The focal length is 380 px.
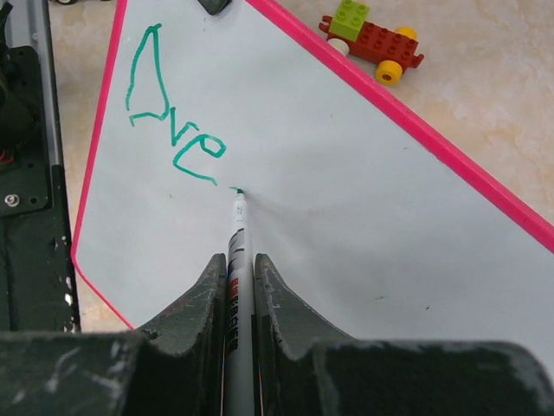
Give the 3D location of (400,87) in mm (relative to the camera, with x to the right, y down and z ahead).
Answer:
(140, -138, 438)

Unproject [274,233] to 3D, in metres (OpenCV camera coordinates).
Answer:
(-0.002, 0.013, 0.195)

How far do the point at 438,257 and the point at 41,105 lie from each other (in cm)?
43.8

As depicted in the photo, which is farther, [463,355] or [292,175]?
[292,175]

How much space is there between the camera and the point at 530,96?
44.3cm

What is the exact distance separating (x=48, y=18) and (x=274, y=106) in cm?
43.3

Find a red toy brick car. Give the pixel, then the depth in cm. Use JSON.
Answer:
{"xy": [371, 38], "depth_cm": 41.8}

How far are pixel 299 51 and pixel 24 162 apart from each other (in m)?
0.370

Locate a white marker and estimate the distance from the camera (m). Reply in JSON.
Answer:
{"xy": [237, 227], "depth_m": 0.160}

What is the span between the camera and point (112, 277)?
311 millimetres

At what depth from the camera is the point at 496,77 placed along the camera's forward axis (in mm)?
446

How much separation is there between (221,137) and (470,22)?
42.3 centimetres

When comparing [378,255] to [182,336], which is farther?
[378,255]

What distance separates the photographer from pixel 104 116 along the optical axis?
0.725ft

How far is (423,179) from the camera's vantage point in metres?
0.136

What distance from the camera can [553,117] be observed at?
1.440ft

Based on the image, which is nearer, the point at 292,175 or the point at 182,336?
the point at 182,336

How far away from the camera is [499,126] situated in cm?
43.3

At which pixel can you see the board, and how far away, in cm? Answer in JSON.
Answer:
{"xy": [371, 217], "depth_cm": 15.8}

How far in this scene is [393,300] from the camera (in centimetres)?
16.1
